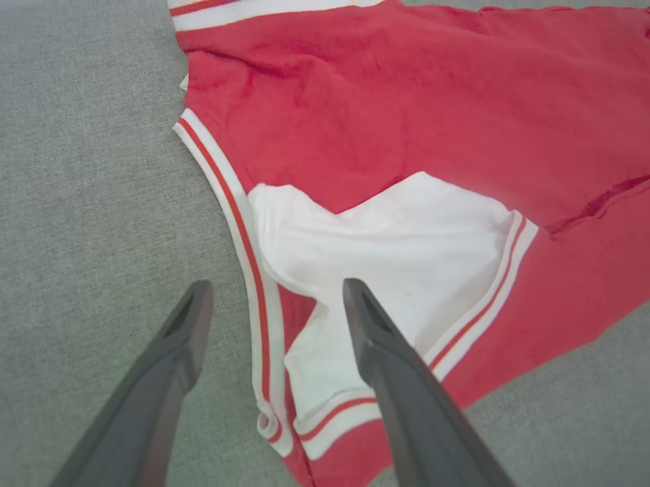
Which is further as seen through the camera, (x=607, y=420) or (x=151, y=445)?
(x=607, y=420)

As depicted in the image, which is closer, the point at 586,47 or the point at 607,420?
the point at 607,420

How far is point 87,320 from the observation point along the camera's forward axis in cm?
14.1

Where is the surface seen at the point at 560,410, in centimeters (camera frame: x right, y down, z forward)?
(12.0, 8.5, 18.2)

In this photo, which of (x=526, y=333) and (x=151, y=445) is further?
(x=526, y=333)

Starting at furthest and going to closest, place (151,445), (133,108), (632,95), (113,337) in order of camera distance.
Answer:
1. (632,95)
2. (133,108)
3. (113,337)
4. (151,445)

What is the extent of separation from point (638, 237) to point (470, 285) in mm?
120

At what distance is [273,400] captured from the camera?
147mm

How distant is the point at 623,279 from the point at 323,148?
18.2cm

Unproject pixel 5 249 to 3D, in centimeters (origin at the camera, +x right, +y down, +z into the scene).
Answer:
(-15.7, 0.4, 14.3)

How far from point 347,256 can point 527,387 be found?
4.51 inches

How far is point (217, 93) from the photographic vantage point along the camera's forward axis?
0.178 metres

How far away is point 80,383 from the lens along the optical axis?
0.133 meters

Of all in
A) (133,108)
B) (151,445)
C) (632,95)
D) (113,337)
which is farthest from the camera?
(632,95)

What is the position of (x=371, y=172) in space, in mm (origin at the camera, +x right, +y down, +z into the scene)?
(25, -39, 184)

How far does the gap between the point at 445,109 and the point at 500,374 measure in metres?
0.149

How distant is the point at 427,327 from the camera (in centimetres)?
16.4

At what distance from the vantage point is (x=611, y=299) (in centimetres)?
19.6

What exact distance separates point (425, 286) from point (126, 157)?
0.173 meters

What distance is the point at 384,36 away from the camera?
19.8cm

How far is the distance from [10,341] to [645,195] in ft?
1.188

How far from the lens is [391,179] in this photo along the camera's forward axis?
18.5 cm

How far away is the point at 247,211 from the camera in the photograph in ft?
0.545
